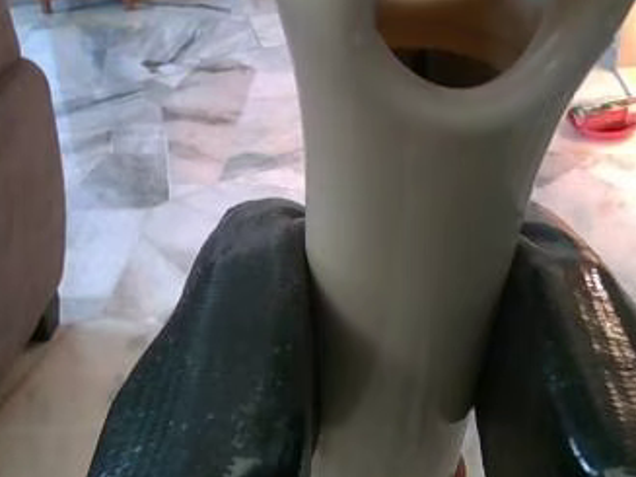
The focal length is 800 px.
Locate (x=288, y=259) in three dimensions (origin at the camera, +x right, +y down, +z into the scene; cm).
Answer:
(-0.3, 0.2, 8.0)

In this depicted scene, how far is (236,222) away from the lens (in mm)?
88

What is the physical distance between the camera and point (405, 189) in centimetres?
6.7

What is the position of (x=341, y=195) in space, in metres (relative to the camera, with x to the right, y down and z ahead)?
(0.002, -0.004, 0.071)

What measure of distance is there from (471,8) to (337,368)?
0.128 feet

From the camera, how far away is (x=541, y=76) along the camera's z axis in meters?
0.064

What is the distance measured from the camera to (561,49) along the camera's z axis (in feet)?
0.209

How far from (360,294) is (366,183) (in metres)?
0.013

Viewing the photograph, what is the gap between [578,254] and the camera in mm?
81

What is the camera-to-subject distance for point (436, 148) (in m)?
0.064

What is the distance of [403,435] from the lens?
92 millimetres

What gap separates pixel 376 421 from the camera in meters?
0.089

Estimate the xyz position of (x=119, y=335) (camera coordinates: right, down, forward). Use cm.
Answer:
(-31.7, 15.3, 128.9)

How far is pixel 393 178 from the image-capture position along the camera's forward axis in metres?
0.067
